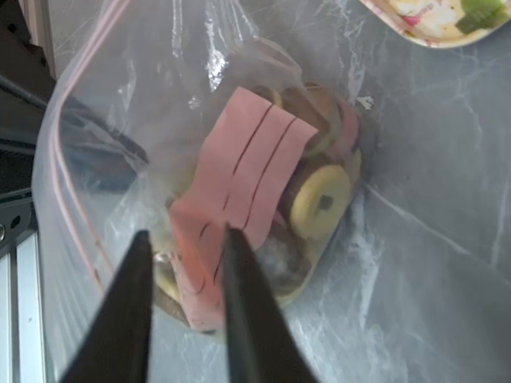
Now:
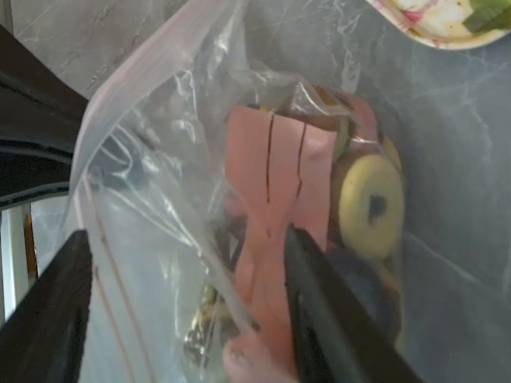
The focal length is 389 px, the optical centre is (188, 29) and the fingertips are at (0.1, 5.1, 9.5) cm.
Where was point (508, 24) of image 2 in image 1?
[492, 23]
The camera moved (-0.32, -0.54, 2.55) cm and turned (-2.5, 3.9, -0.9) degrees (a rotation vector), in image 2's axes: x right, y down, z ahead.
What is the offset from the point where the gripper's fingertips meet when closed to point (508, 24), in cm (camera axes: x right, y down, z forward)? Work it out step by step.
In image 1: (492, 23)
Lens distortion: small
Corrected for the turn = (492, 23) rotated by (2.5, -3.9, 0.9) degrees = (452, 11)
Parallax in x = 452 − 508 = -56 px
Pixels from centre = 452 − 188 = 264 px
Depth = (focal length × move right − pixels from centre × move ahead) ÷ parallax = (389 × (-0.32) − 264 × 2.55) ÷ (-56) = (-124.48 − 673.2) ÷ (-56) = -797.68 ÷ (-56) = 14.2 cm
Right of the camera = (x − centre x) × depth ÷ focal length = (508 − 188) × 14.2 ÷ 389 = 11.7 cm
Down from the camera = (y − centre y) × depth ÷ focal length = (24 − 29) × 14.2 ÷ 389 = -0.2 cm
Offset = (right, down, depth) − fingertips = (11.7, -0.2, 14.2) − (0.1, 5.1, 9.5) = (11.6, -5.3, 4.7) cm
Between the fingers? no
